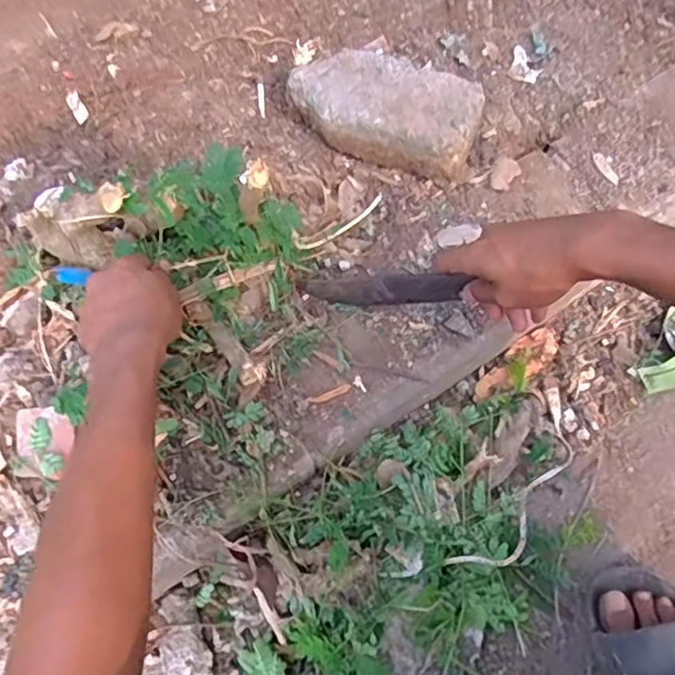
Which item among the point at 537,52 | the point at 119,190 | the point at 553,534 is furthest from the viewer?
the point at 537,52

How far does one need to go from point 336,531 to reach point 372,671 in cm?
12.6

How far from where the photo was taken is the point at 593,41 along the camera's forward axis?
2.557 feet

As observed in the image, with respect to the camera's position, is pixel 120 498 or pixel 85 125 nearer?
pixel 120 498

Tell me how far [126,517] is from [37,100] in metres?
0.628

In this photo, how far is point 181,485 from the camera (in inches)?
21.34

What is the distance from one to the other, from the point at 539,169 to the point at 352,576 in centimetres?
47.4

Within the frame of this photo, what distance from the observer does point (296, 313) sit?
0.599m

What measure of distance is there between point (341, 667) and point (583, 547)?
266 mm

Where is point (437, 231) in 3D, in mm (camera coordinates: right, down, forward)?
(106, -112, 648)

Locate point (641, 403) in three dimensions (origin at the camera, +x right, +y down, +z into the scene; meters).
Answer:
(0.340, 0.074, 0.687)

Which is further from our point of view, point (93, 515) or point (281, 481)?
point (281, 481)

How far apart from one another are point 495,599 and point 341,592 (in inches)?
5.90

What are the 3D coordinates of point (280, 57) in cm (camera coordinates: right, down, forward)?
(-7.3, -35.6, 78.1)

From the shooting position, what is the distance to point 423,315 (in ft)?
1.987

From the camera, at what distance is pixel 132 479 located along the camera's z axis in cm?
34.0

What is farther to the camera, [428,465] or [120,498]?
[428,465]

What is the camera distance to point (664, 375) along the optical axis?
2.260 feet

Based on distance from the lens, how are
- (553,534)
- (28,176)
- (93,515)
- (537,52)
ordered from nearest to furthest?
(93,515)
(553,534)
(28,176)
(537,52)

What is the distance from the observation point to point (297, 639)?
547 millimetres

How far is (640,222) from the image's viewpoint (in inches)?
15.71

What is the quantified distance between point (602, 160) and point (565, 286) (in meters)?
0.325

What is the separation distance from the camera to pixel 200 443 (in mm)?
555
